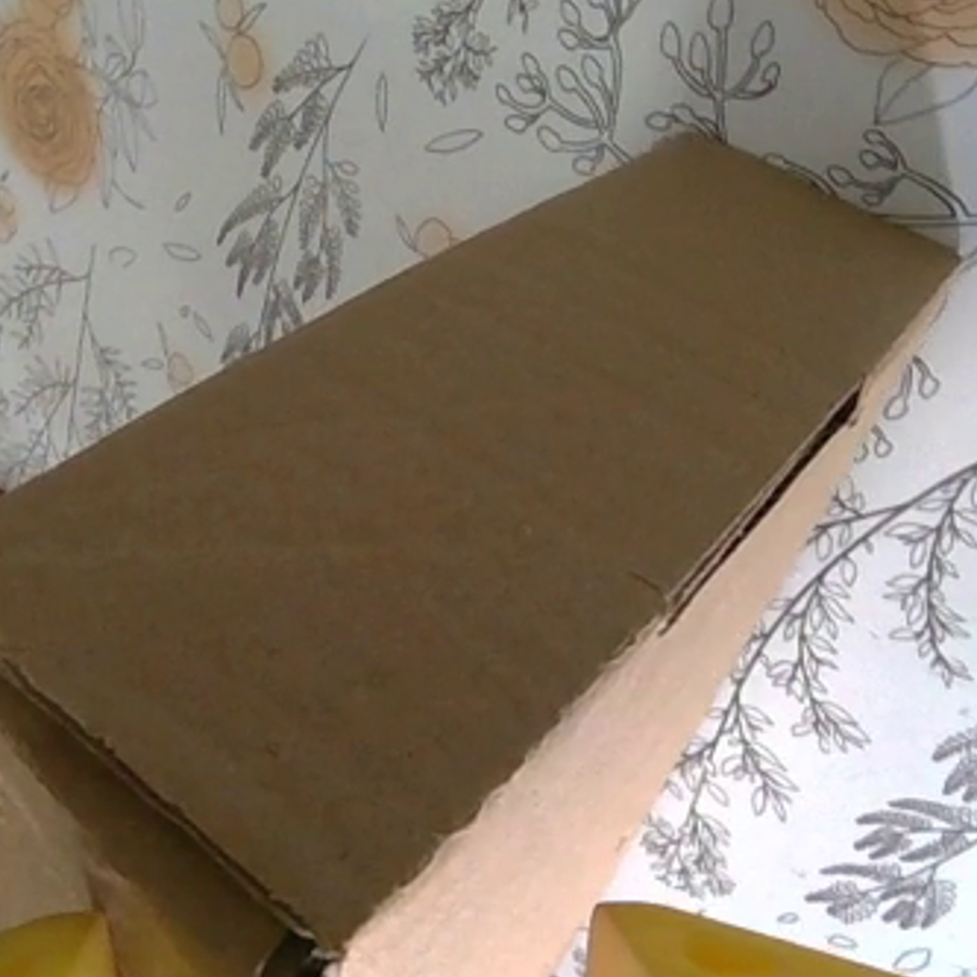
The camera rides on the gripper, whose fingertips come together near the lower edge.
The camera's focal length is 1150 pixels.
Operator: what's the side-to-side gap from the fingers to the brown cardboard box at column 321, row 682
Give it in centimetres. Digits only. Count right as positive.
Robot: -0.3
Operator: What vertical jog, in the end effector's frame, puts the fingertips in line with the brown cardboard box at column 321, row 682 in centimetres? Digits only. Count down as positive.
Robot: -2.1
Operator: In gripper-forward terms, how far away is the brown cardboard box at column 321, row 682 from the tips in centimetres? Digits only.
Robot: 1.0
